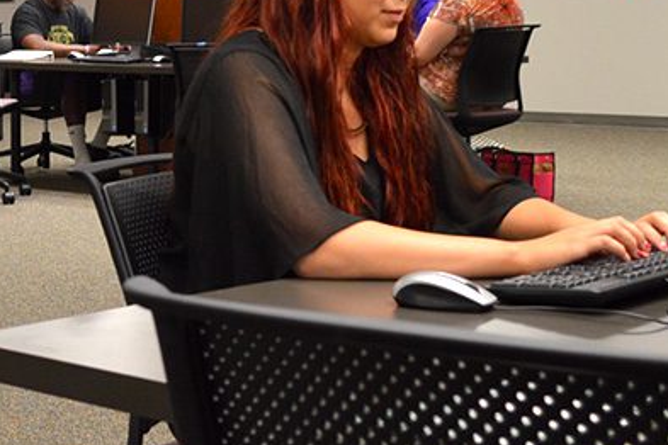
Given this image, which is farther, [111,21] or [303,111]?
[111,21]

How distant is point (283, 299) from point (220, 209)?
25 centimetres

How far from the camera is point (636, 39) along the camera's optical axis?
1125 cm

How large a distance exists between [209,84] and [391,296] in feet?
1.37

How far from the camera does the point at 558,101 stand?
11.9 m

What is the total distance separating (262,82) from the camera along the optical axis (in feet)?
6.23

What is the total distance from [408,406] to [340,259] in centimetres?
98

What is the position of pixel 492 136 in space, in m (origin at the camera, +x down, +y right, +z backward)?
(-0.59, 1.09, -10.69)

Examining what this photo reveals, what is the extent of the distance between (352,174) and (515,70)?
4.96 metres

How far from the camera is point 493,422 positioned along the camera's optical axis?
764mm

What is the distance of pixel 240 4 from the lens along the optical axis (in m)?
2.08

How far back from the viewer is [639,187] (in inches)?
313

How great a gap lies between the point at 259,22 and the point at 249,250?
0.37 metres

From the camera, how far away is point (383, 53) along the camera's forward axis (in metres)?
2.14

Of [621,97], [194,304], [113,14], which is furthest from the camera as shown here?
[621,97]

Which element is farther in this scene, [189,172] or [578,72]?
[578,72]

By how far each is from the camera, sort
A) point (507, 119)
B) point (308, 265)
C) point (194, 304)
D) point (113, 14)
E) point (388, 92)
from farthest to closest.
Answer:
point (113, 14) → point (507, 119) → point (388, 92) → point (308, 265) → point (194, 304)

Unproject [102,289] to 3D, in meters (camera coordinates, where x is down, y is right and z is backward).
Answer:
(0.23, -0.78, -5.27)

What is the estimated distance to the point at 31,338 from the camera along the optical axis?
1446 mm

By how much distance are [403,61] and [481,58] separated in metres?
4.60

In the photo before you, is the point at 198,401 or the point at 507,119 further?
the point at 507,119

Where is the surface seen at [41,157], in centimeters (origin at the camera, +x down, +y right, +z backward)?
(-38, -168, -889)

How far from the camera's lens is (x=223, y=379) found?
892mm
